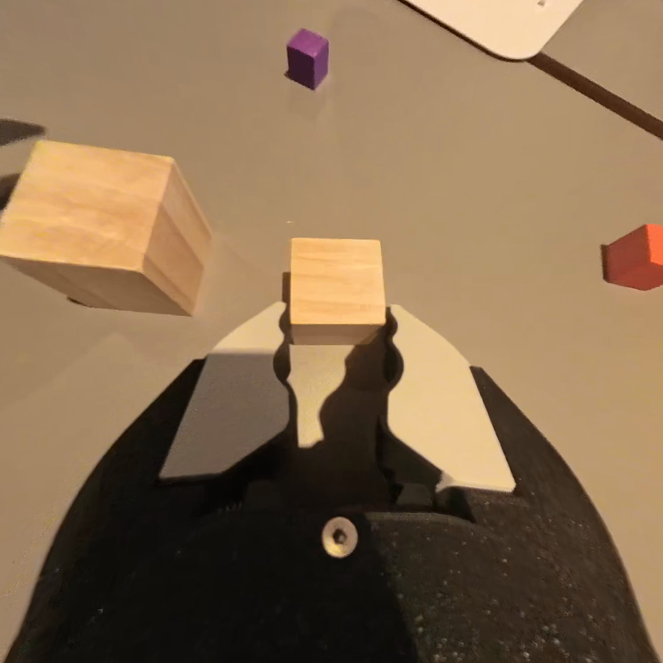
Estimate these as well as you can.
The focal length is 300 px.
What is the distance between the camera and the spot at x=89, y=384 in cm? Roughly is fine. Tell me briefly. About 14 cm.
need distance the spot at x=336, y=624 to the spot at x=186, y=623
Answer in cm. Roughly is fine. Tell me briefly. 2 cm
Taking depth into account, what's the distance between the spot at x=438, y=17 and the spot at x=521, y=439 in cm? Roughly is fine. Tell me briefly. About 32 cm apart.
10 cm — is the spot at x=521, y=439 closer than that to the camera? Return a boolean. true
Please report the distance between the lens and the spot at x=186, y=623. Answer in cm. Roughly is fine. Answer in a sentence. The depth is 4 cm.
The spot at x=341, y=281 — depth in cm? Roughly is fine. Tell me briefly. Maybe 12 cm.
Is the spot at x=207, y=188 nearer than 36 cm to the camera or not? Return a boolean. true
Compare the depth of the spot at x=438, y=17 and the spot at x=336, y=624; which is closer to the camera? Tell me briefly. Going with the spot at x=336, y=624.
